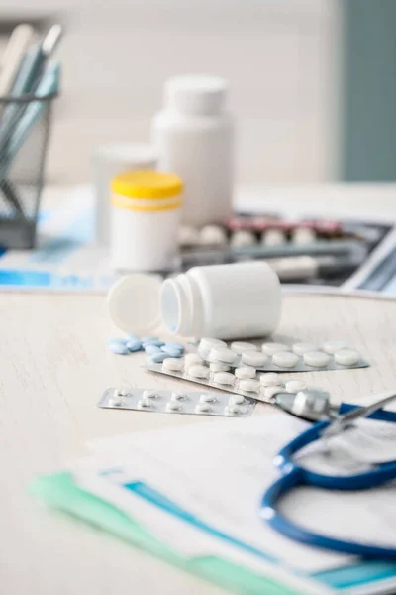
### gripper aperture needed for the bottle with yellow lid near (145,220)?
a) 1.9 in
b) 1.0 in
a

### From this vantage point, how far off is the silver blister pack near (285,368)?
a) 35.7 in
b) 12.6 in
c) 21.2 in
a

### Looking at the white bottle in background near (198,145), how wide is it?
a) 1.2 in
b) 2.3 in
b

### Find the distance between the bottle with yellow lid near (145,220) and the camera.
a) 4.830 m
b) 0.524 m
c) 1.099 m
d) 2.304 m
c

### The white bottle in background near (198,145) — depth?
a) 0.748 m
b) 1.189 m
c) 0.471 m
b

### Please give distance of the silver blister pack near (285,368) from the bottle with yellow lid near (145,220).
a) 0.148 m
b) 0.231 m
b

